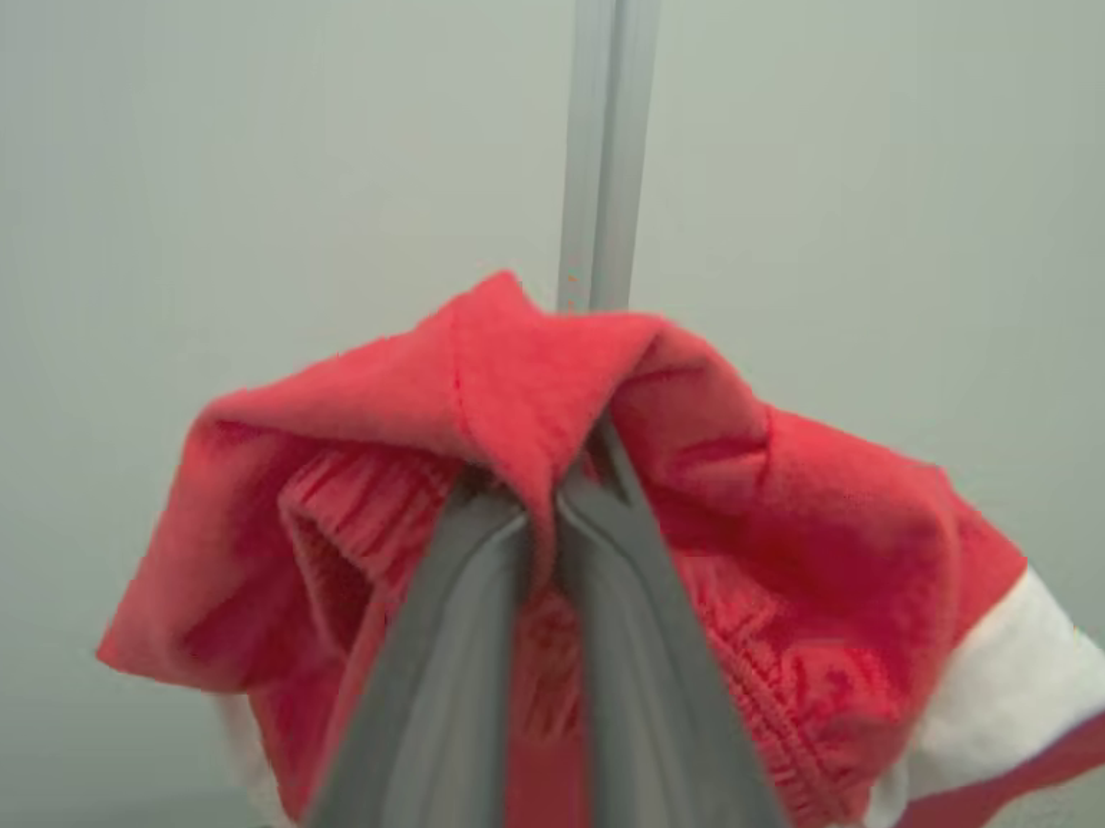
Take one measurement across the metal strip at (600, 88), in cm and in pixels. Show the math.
Physical size ≈ 7.0 cm
Edges: (571, 86), (648, 93)
Size in pixels = √((648 − 571)² + (93 − 86)²) = 77 px
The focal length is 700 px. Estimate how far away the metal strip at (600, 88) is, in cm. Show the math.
Depth = focal length × physical size ÷ size in pixels = 700 × 7.0 ÷ 77 = 63.6 cm
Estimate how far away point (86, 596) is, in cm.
60.5
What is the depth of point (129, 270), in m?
0.541
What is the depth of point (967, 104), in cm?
68.6
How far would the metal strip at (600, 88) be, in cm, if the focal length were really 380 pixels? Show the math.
Depth = focal length × physical size ÷ size in pixels = 380 × 7.0 ÷ 77 = 34.5 cm
